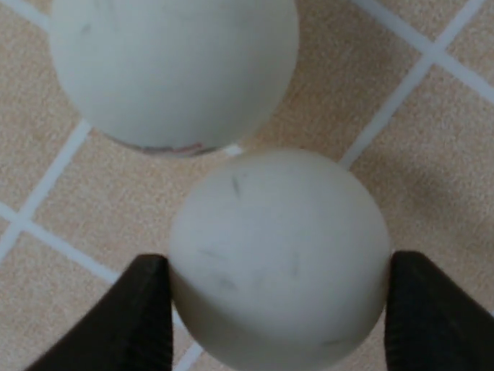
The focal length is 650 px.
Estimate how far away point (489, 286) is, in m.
0.142
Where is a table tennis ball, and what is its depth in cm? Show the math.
Pixel: (279, 247)
Endpoints: (170, 263), (387, 263)
Size in the image = 387 - 170 = 217 px
True size ≈ 3.4 cm
Depth = focal length × true size / size in the image = 650 × 3.4 / 217 = 10.2 cm
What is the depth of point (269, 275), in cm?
9.6
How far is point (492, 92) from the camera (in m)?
0.129
